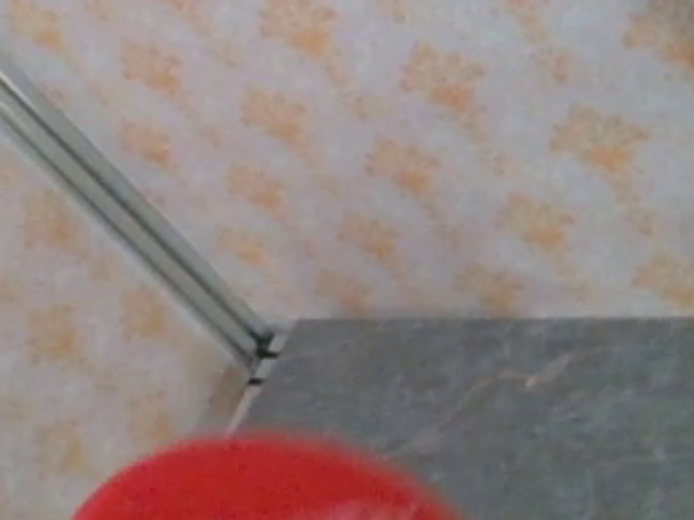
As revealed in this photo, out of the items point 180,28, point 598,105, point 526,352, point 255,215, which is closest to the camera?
point 598,105

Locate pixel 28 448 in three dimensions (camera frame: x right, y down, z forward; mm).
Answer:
(-259, 153, 823)

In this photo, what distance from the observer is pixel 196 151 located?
794mm

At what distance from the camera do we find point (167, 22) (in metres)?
0.684

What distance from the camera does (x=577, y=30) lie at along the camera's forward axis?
55.3 centimetres

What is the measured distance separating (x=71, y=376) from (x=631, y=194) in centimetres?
47.4

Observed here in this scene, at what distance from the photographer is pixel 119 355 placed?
0.892 m

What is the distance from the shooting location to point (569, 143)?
62.0 centimetres

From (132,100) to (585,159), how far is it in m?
0.336

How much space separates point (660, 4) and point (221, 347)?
566mm

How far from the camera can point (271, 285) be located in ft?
3.005

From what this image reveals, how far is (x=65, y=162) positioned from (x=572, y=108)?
1.393 ft

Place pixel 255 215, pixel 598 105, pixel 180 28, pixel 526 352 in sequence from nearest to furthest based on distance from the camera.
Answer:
pixel 598 105 < pixel 180 28 < pixel 526 352 < pixel 255 215

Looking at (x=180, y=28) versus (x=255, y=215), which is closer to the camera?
(x=180, y=28)

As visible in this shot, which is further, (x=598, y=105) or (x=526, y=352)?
(x=526, y=352)

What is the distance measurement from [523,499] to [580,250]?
16.4 centimetres

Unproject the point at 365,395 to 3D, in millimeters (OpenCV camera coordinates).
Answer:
(13, 107, 820)

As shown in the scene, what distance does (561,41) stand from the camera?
1.843 ft

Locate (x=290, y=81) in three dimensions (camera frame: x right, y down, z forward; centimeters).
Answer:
(-3.8, -11.3, 68.0)

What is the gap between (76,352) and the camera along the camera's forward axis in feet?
2.827

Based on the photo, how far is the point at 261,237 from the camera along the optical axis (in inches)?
33.60

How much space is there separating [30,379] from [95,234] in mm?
136
